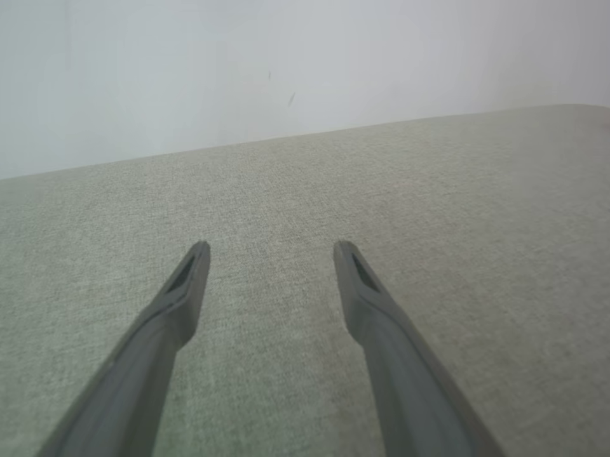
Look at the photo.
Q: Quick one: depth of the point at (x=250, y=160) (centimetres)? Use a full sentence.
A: In this image, the depth of the point at (x=250, y=160) is roughly 25.3 cm.
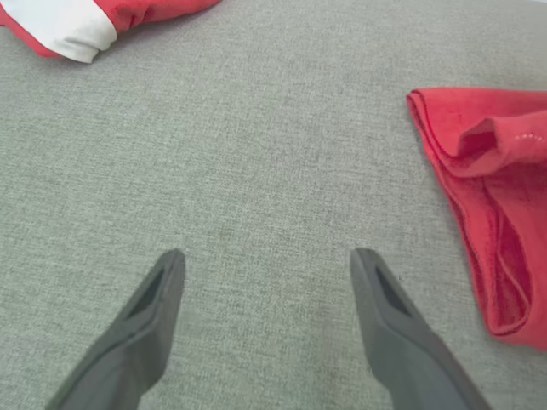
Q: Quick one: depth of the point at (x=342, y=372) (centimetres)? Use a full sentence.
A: In this image, the depth of the point at (x=342, y=372) is roughly 13.6 cm.
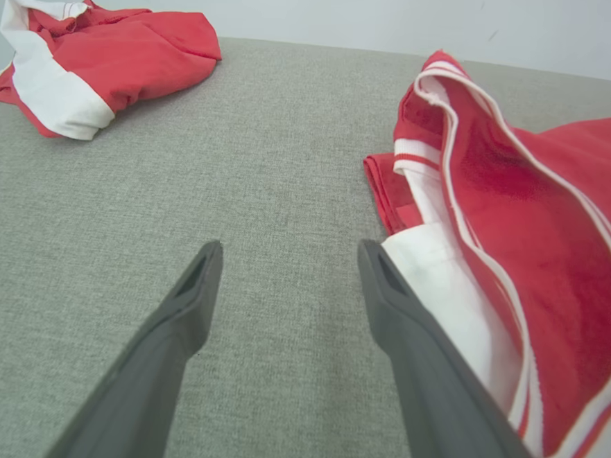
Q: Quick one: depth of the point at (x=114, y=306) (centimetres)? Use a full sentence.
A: In this image, the depth of the point at (x=114, y=306) is roughly 14.7 cm.
